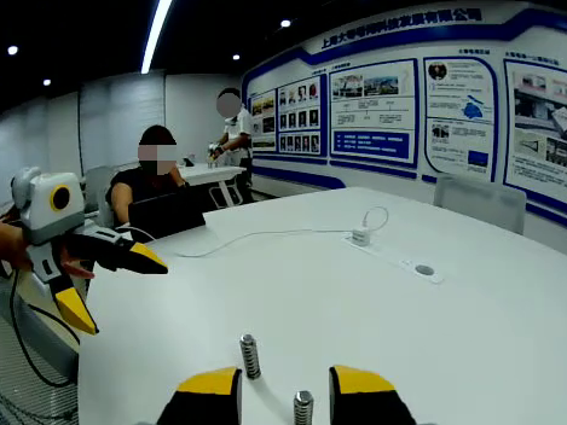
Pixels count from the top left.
What's the depth of the spot at (x=490, y=139) in this frame? Answer: 1.44 m
Can you tell how far the spot at (x=114, y=127) is from the camera? Answer: 3.62 m
For the log: distance between the spot at (x=307, y=176) and the spot at (x=302, y=291)? Answer: 3.21 m
When you look at this picture and think about how far things are from the camera, which would you say is nearer, the spot at (x=238, y=350) or the spot at (x=302, y=291)? Answer: The spot at (x=238, y=350)
Say the depth of the spot at (x=307, y=176). Answer: 3.53 m
